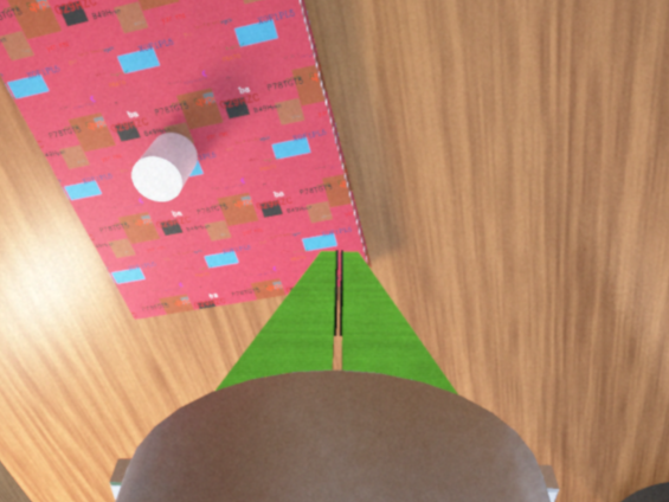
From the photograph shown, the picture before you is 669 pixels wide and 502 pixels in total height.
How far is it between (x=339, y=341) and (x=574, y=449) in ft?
0.675

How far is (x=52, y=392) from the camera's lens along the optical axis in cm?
42.8

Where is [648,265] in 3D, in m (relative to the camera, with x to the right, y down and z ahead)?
(0.188, 0.009, 0.339)

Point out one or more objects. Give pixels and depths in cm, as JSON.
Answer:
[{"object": "book", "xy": [155, 62], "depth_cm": 26.9}, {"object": "cap", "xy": [165, 167], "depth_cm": 26.8}]

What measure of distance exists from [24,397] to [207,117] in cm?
28.3

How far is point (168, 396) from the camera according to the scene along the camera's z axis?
42.4 centimetres

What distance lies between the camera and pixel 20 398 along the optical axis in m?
0.434

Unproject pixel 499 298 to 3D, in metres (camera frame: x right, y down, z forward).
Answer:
(0.104, 0.030, 0.358)

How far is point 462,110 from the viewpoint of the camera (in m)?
0.291

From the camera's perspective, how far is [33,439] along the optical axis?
460mm

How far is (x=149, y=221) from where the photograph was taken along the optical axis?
1.053ft

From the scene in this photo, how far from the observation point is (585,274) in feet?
1.130

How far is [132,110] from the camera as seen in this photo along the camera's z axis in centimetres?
28.4
